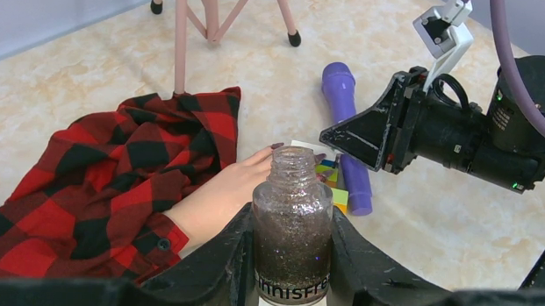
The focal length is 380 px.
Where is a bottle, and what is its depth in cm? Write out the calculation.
Location: (291, 205)
Endpoints: (254, 227), (331, 227)
Size in pixels = 331 - 254 = 77 px
Physical size ≈ 2.2 cm
Depth = focal length × physical size / size in pixels = 380 × 2.2 / 77 = 10.9 cm
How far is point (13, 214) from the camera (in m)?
0.369
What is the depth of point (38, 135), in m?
0.485
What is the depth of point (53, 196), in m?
0.389
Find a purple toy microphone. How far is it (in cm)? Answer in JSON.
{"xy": [338, 80], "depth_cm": 53.5}
